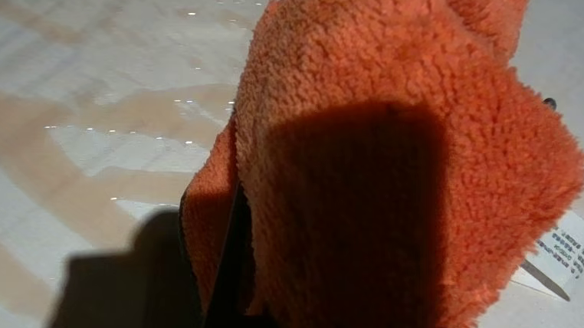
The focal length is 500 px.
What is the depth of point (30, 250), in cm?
11.9
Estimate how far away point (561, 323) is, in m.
0.121
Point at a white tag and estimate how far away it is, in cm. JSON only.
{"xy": [563, 252], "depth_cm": 12.5}
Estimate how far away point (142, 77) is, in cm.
13.1
